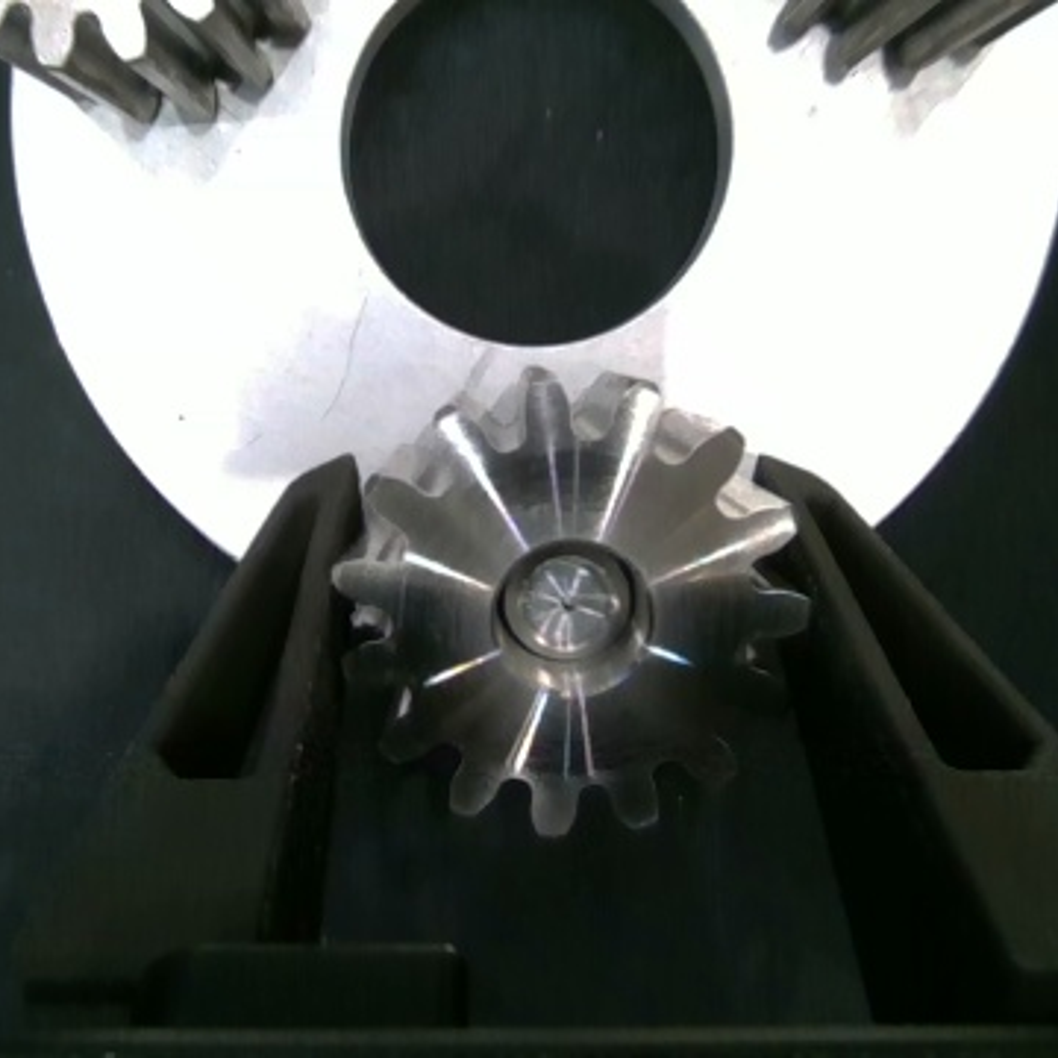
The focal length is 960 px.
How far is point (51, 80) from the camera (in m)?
0.102
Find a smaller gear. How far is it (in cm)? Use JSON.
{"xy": [121, 54], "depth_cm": 9.7}
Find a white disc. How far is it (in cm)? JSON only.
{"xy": [260, 357], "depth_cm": 12.5}
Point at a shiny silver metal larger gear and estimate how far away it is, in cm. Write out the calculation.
Location: (565, 598)
Edge pixels: (461, 813), (660, 400)
Size in pixels = √((660 − 461)² + (813 − 400)²) = 458 px
Actual size ≈ 4.8 cm
Depth = focal length × actual size / size in pixels = 960 × 4.8 / 458 = 10.1 cm
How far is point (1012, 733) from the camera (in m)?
0.080
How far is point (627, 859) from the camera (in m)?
0.145
